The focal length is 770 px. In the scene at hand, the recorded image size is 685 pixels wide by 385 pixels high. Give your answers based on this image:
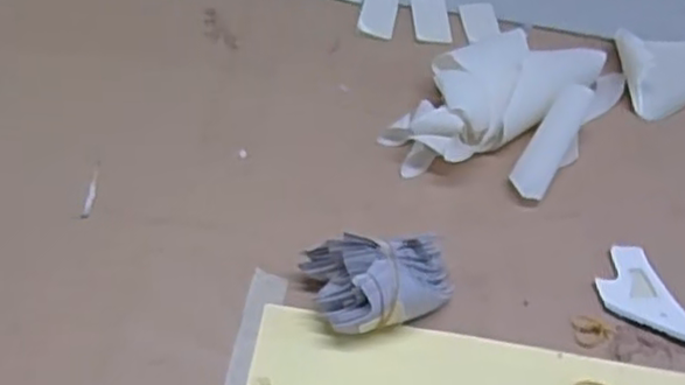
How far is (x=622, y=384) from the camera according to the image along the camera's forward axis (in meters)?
0.470

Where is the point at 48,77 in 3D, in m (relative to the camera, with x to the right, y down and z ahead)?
(-0.226, -0.088, 0.585)

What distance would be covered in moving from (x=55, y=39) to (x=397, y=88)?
277mm

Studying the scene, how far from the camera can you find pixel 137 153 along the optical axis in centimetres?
55.1

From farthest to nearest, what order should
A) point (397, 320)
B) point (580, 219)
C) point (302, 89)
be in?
point (302, 89)
point (580, 219)
point (397, 320)

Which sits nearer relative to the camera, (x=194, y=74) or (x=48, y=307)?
(x=48, y=307)

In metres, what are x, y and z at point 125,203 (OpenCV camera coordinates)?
(-0.149, 0.008, 0.522)

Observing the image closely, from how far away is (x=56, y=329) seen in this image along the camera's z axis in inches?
18.22

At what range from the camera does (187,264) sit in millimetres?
496

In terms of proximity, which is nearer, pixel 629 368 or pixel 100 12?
pixel 629 368

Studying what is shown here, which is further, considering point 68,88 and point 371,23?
point 371,23

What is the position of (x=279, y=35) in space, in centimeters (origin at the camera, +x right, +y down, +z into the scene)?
(-5.3, -13.1, 64.0)

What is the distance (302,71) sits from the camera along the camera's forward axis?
619 millimetres

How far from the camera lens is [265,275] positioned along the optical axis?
1.627 ft

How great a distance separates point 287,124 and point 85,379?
236 mm

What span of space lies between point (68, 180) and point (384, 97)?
24.9cm

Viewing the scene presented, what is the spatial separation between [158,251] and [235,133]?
11.4cm

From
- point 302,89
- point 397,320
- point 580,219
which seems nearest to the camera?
point 397,320

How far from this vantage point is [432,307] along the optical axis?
47.8 centimetres

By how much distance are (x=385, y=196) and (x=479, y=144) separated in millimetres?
76

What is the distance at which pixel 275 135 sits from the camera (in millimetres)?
571

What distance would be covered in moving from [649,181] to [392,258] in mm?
237

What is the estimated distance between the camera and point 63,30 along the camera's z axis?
24.26 inches
